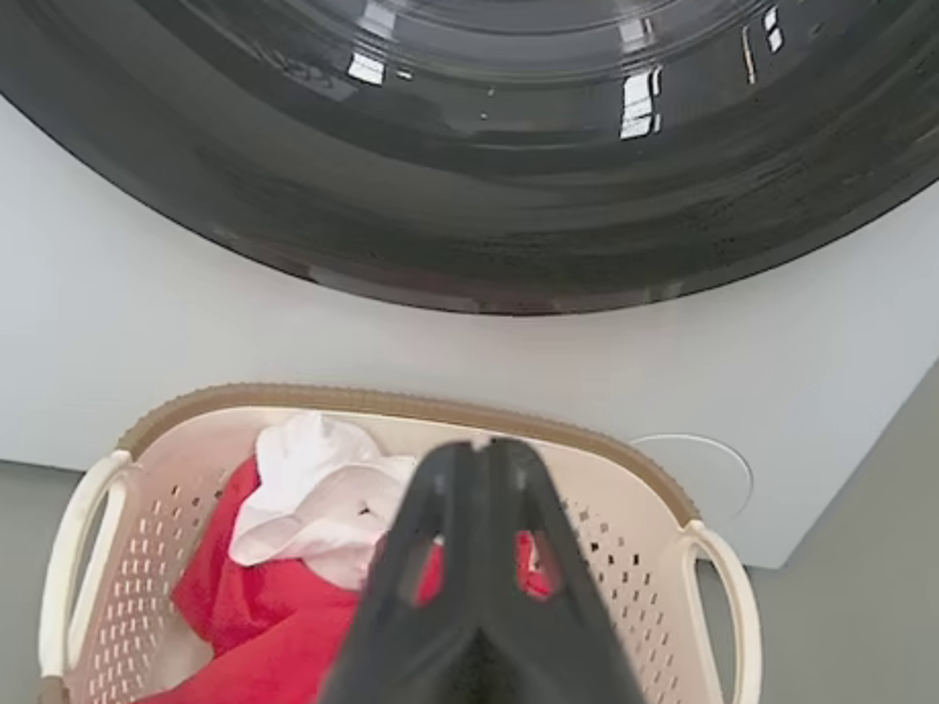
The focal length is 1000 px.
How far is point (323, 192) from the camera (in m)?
0.423
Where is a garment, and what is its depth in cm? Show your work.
Location: (317, 515)
Opposite edges: (304, 561), (344, 424)
Span in pixels = √((344 - 304)² + (561 - 424)²) = 143 px
Actual span ≈ 6.9 cm
Distance = focal length · actual span / span in pixels = 1000 · 6.9 / 143 = 48.3 cm
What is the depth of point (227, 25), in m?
0.394
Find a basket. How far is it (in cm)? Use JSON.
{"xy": [117, 641], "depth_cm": 44.9}
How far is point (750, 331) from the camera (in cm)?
50.3
